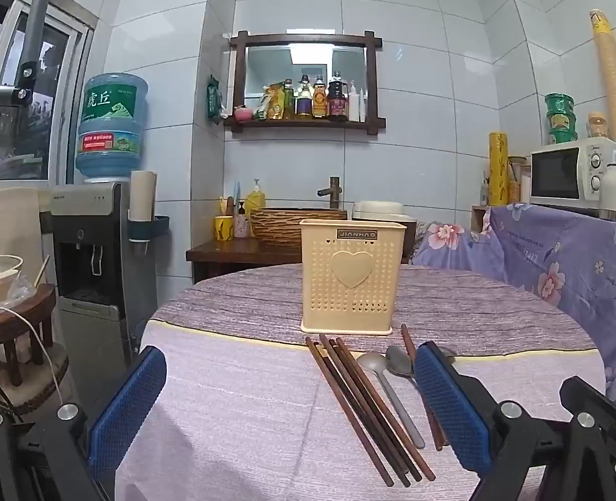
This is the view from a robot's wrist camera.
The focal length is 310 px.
Compute the depth of the surface at <219, 58> in camera coordinates. Answer in m. Answer: Approximately 1.23 m.
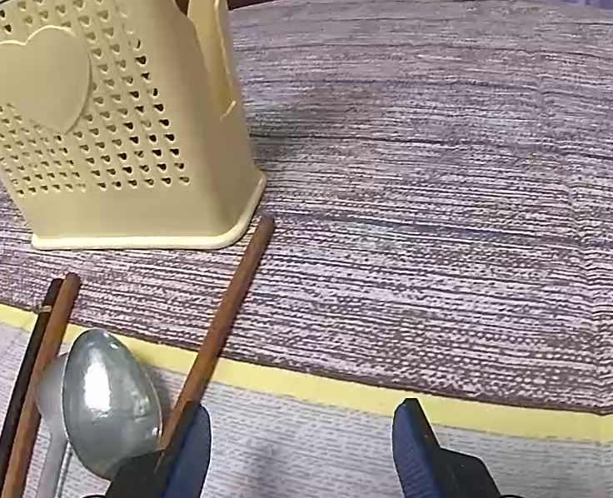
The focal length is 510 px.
Compute the depth of the surface at <387, 138> in camera coordinates. Answer in m. Answer: Approximately 0.29 m.
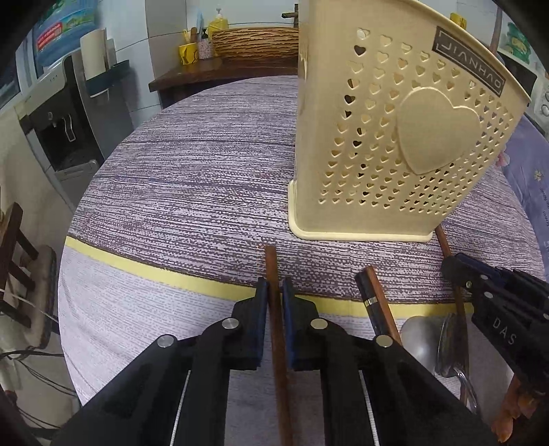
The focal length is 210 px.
Compute the depth of the surface at <452, 230> in camera coordinates. Answer in m. Answer: Approximately 0.16 m.
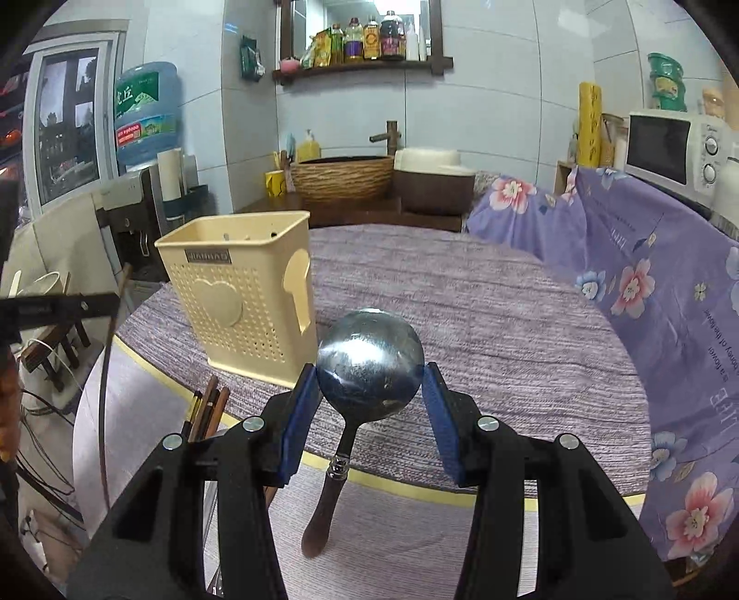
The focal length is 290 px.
Compute the depth of the surface at <342, 420> in camera coordinates. Answer in m. Answer: Approximately 0.23 m.
